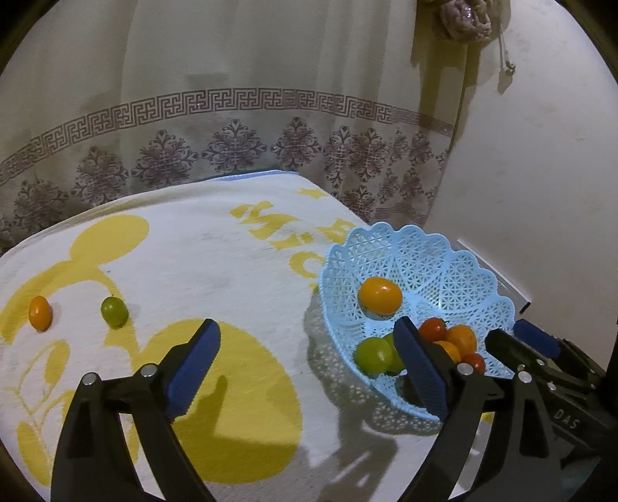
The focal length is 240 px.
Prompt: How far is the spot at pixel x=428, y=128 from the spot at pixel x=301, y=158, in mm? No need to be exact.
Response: around 548 millimeters

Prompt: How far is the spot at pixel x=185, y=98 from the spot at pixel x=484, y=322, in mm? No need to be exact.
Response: around 586 millimeters

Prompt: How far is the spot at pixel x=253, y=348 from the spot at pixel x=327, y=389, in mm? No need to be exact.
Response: around 73 millimeters

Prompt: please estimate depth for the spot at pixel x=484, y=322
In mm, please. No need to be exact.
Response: around 200 millimeters

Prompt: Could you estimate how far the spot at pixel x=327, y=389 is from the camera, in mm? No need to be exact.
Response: around 168 millimeters

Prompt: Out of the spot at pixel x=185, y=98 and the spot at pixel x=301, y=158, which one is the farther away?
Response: the spot at pixel x=301, y=158

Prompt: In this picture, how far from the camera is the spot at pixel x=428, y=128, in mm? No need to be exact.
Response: around 720 millimeters

